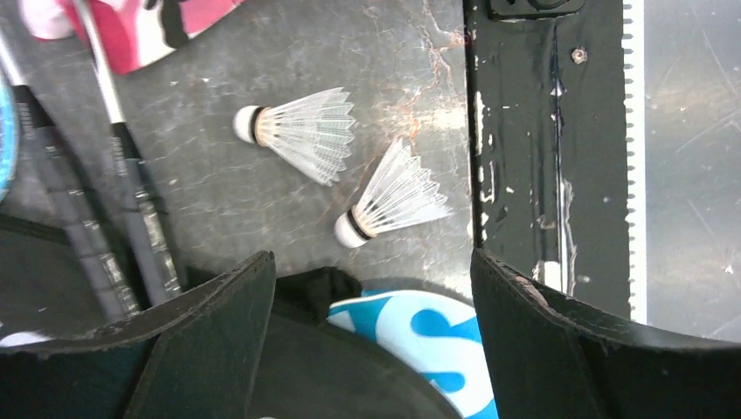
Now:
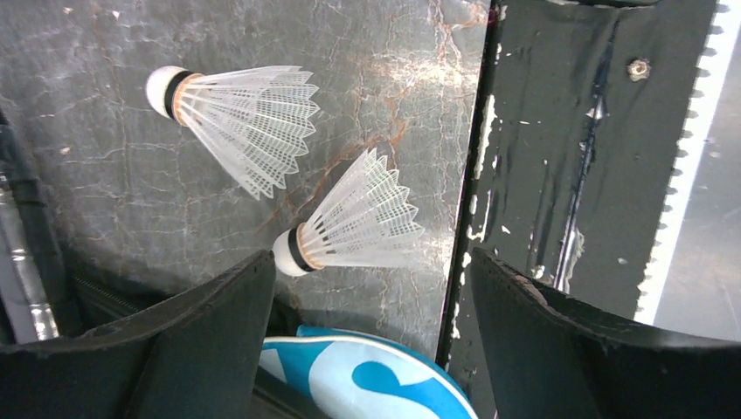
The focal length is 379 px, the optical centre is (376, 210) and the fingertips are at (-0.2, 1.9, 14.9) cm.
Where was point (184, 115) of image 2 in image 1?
[264, 136]
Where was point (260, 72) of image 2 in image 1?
[313, 99]
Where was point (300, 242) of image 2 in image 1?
[356, 220]
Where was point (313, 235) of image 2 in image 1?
[364, 214]
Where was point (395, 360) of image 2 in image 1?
[444, 305]
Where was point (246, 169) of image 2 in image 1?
[308, 172]
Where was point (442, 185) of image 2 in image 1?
[454, 163]
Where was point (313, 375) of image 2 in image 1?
[379, 329]
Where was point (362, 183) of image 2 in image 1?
[393, 170]
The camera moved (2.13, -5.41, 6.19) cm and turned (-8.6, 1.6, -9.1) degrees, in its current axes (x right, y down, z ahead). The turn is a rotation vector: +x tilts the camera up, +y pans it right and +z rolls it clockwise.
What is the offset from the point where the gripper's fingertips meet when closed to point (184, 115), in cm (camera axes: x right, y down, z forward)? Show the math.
Same point in image 1: (264, 136)
Lens distortion: small
With the camera's turn undone = (264, 136) rotated by (8.6, -1.6, 9.1) degrees = (266, 55)
Shift in x = 266 - 184 = 82 px
Pixels from centre = 266 - 376 = -110 px
Depth = (focal length * move right - pixels from centre * move ahead) / shift = (379 * 2.13 - (-110) * 6.19) / 82 = (807.27 - (-680.9)) / 82 = 1488.17 / 82 = 18.1 cm
Right of the camera = (x - centre x) * depth / focal length = (184 - 376) * 18.1 / 379 = -9.2 cm
Down from the camera = (y - centre y) * depth / focal length = (115 - 210) * 18.1 / 379 = -4.5 cm
From the fingertips = (right, down, depth) - fingertips = (-9.2, -4.5, 18.1) - (-0.2, 1.9, 14.9) = (-9.0, -6.4, 3.2) cm
Is that point where the fingertips would close? no
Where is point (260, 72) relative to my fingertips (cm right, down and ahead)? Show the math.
Same point in image 1: (313, 99)
Lens distortion: small
With the camera's turn undone = (313, 99) rotated by (8.6, -1.6, 9.1) degrees = (322, 23)
Shift in x = 322 - 260 = 62 px
Pixels from centre = 322 - 376 = -54 px
Depth = (focal length * move right - pixels from centre * move ahead) / shift = (379 * 2.13 - (-54) * 6.19) / 62 = (807.27 - (-334.26)) / 62 = 1141.53 / 62 = 18.4 cm
Right of the camera = (x - centre x) * depth / focal length = (260 - 376) * 18.4 / 379 = -5.6 cm
Down from the camera = (y - centre y) * depth / focal length = (72 - 210) * 18.4 / 379 = -6.7 cm
From the fingertips = (right, down, depth) - fingertips = (-5.6, -6.7, 18.4) - (-0.2, 1.9, 14.9) = (-5.4, -8.6, 3.5) cm
Is that point where the fingertips would close? no
